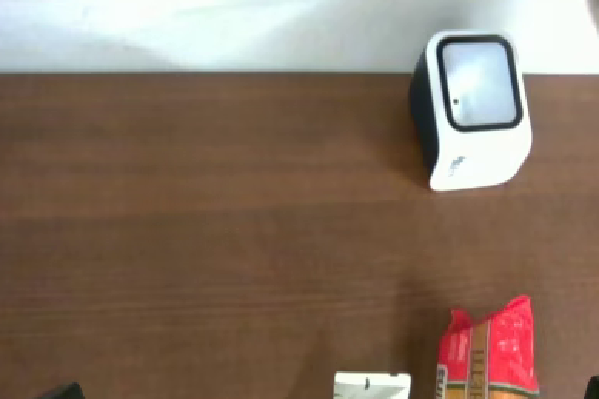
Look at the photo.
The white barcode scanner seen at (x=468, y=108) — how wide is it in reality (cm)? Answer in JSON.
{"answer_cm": 10.3}

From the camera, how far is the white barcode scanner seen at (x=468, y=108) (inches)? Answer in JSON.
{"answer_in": 17.4}

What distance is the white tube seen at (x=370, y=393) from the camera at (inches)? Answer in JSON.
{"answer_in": 13.6}

